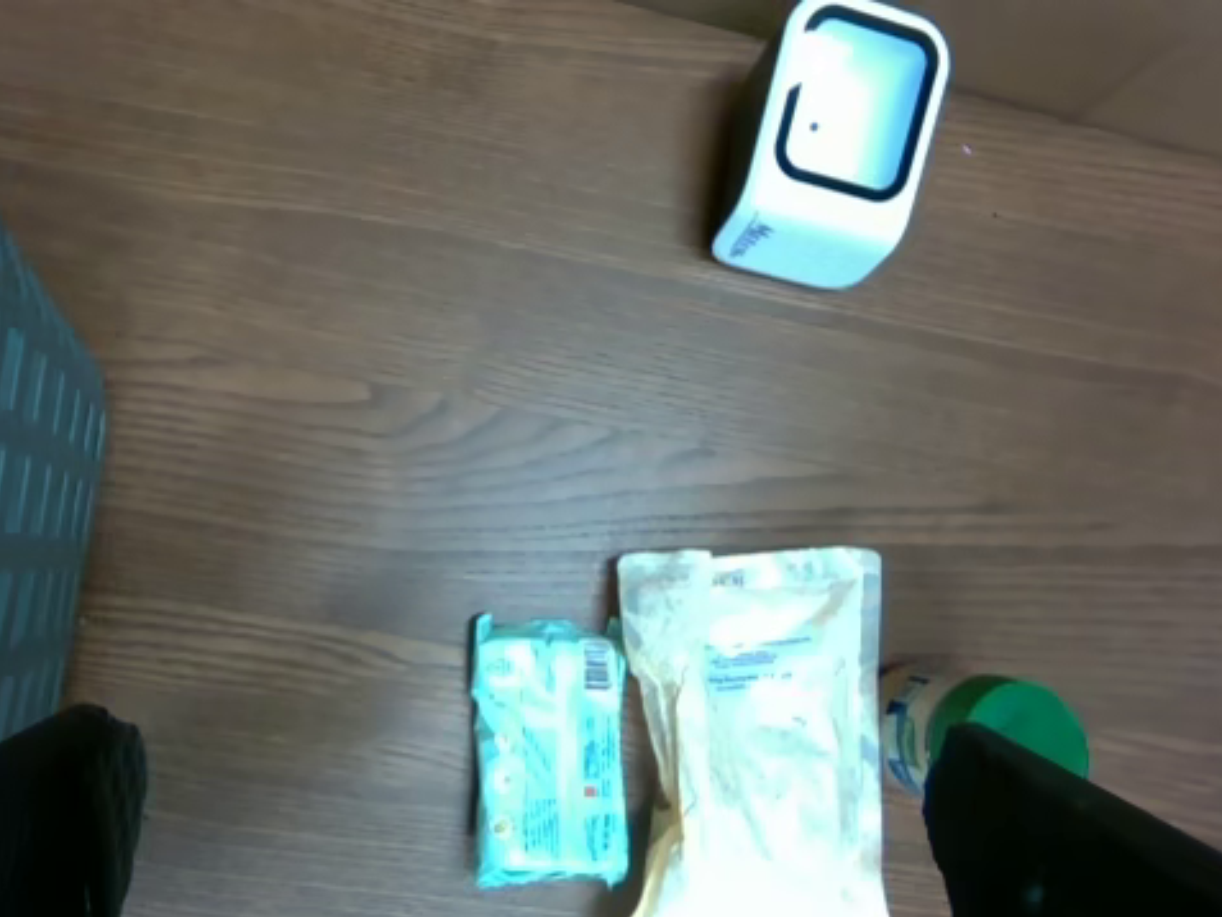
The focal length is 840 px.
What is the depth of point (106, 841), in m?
0.093
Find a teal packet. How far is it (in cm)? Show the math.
Position in the image: (552, 667)
Endpoints: (477, 751), (618, 751)
Apparent size = 618 - 477 = 141 px
True size ≈ 6.7 cm
Distance = focal length * true size / apparent size = 840 * 6.7 / 141 = 39.9 cm
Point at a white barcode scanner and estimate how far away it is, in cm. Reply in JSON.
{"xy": [846, 80], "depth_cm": 41.4}
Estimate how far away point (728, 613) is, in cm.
42.5
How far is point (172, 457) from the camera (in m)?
0.409
